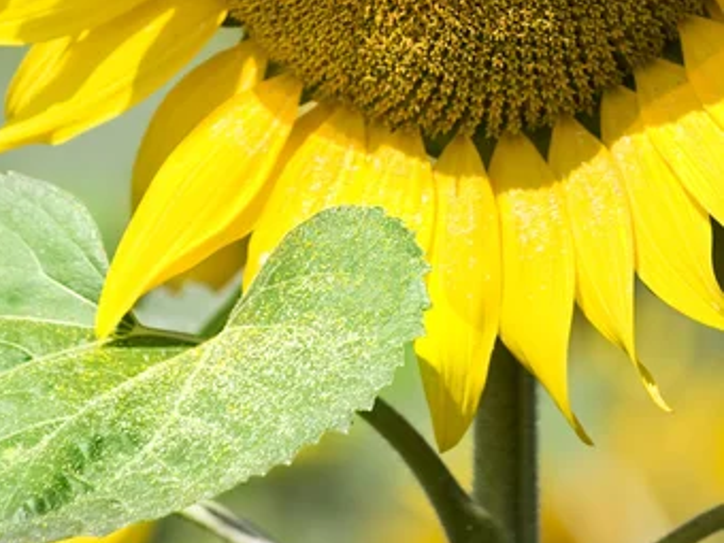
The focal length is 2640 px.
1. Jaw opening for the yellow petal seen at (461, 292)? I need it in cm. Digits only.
1.6
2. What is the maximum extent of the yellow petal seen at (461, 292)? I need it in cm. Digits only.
7.0
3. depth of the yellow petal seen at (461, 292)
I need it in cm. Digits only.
59.7
